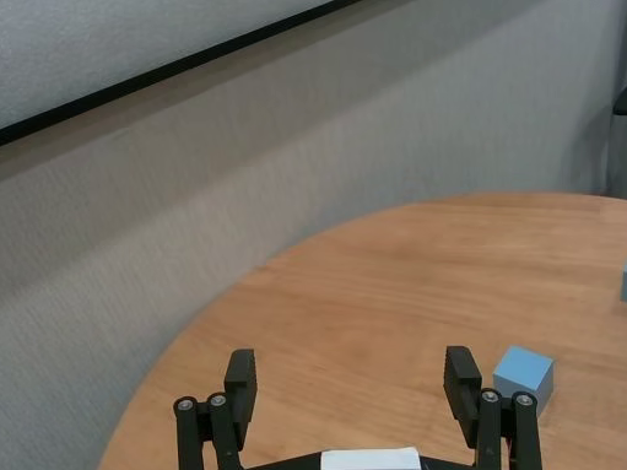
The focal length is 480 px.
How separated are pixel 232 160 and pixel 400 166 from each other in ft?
0.966

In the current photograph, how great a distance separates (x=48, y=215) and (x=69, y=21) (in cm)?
15.9

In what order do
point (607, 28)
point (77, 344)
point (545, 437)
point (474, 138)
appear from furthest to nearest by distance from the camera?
point (607, 28) > point (474, 138) > point (77, 344) > point (545, 437)

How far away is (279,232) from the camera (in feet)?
1.933

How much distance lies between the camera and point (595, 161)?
127.5 cm

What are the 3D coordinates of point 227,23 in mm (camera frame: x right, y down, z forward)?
(-82, -203, 460)

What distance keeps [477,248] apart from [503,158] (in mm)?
501

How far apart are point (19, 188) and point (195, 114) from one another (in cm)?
17.2

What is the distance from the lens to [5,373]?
0.417 meters

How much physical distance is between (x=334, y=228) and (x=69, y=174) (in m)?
0.307

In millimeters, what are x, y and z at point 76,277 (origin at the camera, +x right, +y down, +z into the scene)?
(-216, 39, 440)

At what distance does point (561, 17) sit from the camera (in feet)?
3.136

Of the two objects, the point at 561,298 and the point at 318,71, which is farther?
the point at 318,71

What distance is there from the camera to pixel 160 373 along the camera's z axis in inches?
18.19

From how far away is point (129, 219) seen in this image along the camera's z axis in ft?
1.511

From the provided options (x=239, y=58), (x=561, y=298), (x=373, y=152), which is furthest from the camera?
(x=373, y=152)

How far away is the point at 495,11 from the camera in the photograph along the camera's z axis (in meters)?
0.790

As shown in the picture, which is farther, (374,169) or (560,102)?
(560,102)

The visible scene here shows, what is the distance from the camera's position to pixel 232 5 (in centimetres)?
45.9

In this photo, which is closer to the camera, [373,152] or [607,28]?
[373,152]

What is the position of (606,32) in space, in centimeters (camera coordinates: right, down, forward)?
(70.4, -48.6, 113.1)

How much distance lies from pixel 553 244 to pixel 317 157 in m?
0.289

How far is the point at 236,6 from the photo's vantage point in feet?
1.514
